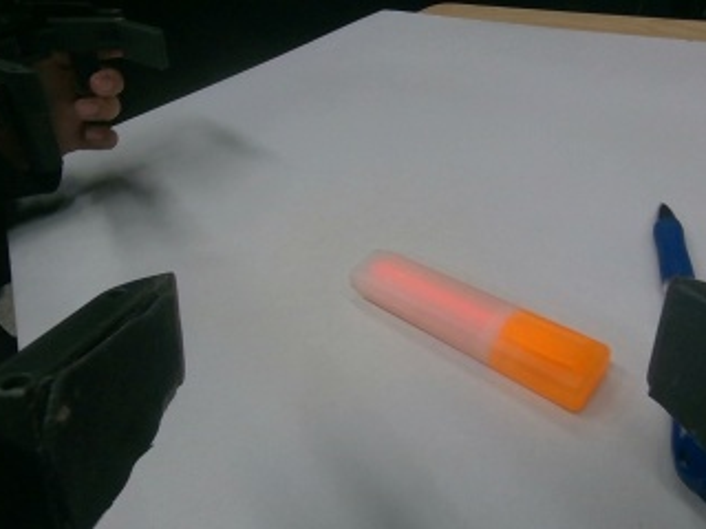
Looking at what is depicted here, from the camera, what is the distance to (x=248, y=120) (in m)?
0.452

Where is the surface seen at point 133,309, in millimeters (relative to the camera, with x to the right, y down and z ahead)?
(-34, 7, 74)

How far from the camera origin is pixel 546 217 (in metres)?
0.246

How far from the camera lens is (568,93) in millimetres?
342

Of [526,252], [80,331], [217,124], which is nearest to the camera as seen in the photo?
[80,331]

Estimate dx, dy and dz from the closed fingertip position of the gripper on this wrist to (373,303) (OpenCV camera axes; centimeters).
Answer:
(-0.2, 1.2, 11.5)

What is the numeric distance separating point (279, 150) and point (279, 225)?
0.356 feet

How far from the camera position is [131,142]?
0.484 meters

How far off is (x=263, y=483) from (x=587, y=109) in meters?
0.303

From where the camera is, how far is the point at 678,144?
26.5 cm

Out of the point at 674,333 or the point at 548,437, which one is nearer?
the point at 674,333

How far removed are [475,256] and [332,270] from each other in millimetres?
75

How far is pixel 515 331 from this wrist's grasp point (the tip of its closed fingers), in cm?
8.3

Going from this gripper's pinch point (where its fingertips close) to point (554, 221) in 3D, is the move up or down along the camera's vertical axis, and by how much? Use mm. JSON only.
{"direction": "up", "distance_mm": 28}

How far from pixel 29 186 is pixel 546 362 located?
1.234 ft

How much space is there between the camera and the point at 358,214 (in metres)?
0.290

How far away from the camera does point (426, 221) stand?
26.9 cm

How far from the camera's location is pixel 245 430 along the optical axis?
0.635 ft

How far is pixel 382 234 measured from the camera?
26.9cm

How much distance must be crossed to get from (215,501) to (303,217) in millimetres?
174

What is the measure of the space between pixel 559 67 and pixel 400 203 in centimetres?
20.6

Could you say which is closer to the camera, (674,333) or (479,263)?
(674,333)

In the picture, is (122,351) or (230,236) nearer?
(122,351)

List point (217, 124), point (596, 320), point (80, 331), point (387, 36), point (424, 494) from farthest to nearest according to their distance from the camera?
point (387, 36), point (217, 124), point (596, 320), point (424, 494), point (80, 331)

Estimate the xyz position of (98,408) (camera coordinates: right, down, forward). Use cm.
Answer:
(-3.4, 1.9, 6.4)

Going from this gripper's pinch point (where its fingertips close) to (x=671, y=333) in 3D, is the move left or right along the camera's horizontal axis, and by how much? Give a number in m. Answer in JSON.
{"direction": "right", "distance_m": 0.042}

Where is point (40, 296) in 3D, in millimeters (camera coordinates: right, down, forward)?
(-198, 20, 308)
